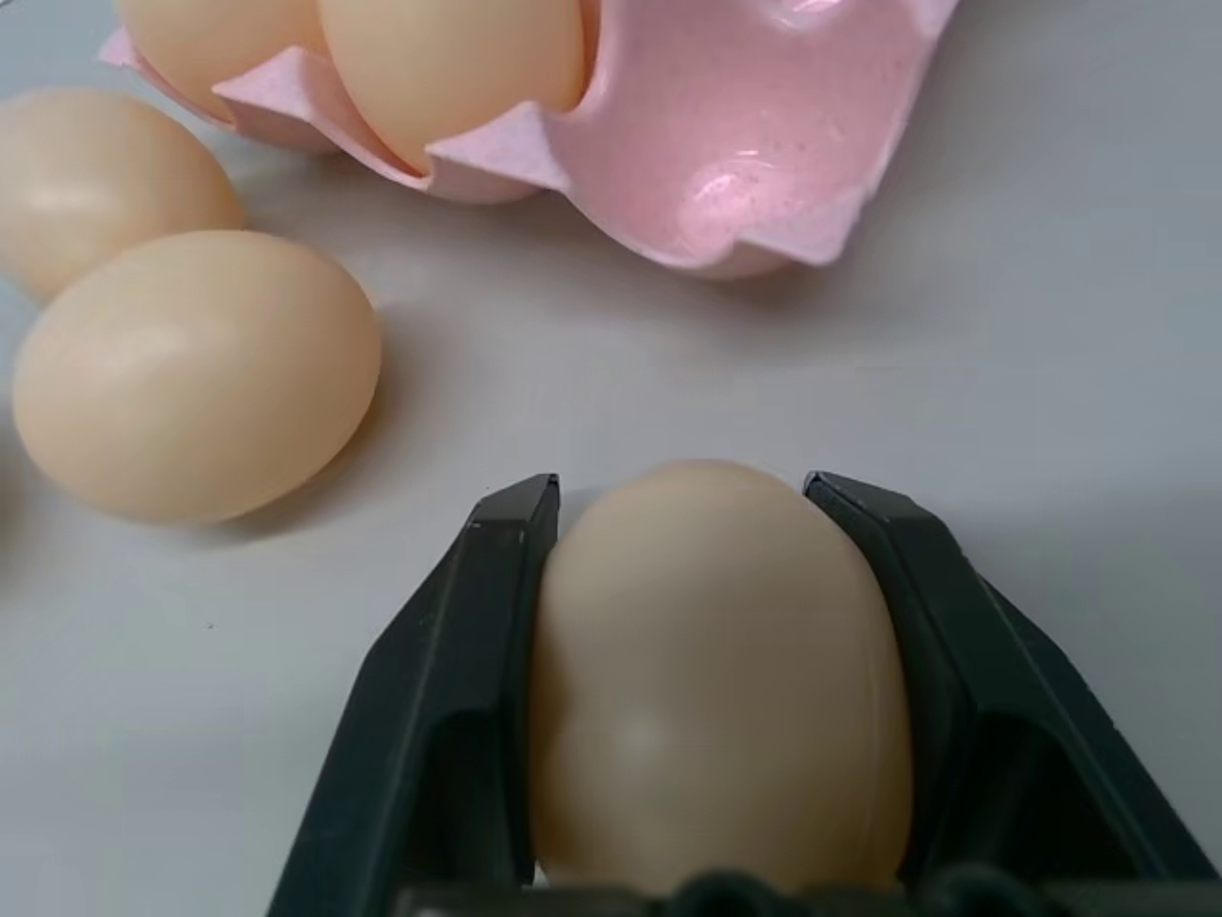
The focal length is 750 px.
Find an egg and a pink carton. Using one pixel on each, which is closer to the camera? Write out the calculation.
Egg: at (193, 381), depth ≈ 9.3 cm
Pink carton: at (728, 144), depth ≈ 11.4 cm
Compare the depths: 9.3 < 11.4
Closer to the camera: egg
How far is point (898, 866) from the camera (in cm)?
6.7
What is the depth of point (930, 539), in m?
0.080
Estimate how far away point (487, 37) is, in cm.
9.8
